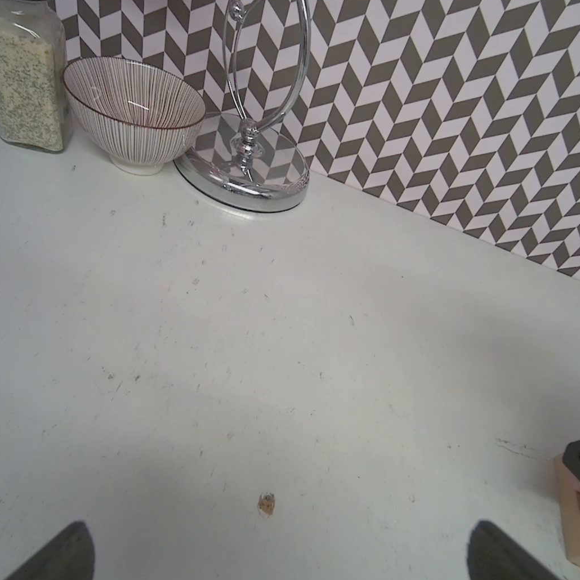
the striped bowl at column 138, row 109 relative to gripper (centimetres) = left: 12.6, up: 9.7 and forward: 36.3
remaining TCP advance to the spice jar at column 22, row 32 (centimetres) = 27.1
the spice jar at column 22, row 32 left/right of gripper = left
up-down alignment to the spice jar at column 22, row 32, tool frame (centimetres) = up: 14.1
